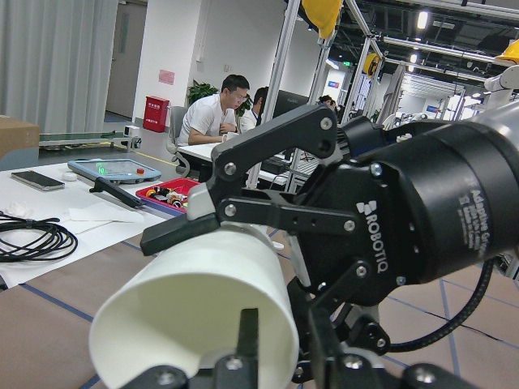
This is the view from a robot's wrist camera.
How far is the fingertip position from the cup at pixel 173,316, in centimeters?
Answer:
5.0
